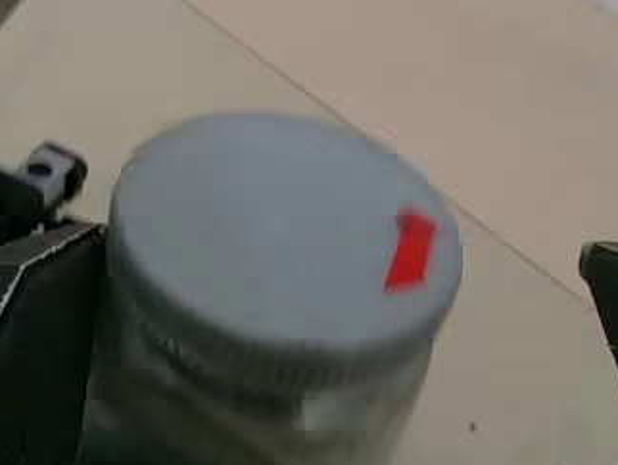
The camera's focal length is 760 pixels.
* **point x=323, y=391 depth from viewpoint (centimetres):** 9.0
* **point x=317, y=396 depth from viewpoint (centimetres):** 9.0
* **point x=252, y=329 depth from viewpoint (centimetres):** 8.4
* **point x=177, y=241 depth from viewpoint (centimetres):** 9.1
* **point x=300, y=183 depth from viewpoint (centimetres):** 10.5
